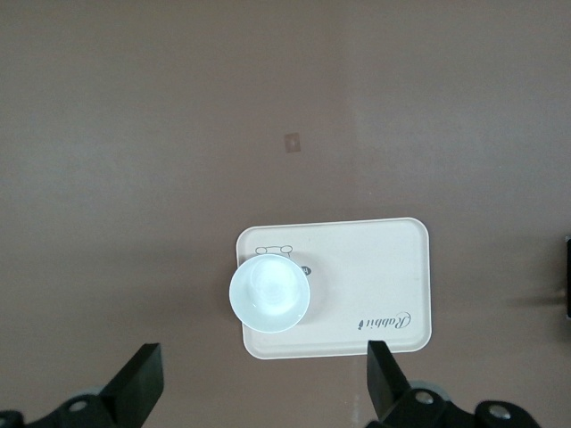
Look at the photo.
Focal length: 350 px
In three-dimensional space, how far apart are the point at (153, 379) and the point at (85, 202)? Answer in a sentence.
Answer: The estimated distance from the point at (85, 202) to the point at (153, 379) is 0.517 m.
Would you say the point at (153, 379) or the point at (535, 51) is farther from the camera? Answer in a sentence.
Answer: Given the point at (153, 379) and the point at (535, 51), the farther one from the lens is the point at (535, 51).
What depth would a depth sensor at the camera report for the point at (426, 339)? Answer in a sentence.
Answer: The distance from the camera to the point at (426, 339) comes out to 0.565 m.
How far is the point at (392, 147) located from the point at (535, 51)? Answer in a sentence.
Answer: In the real scene, the point at (392, 147) and the point at (535, 51) are separated by 0.262 m, point to point.
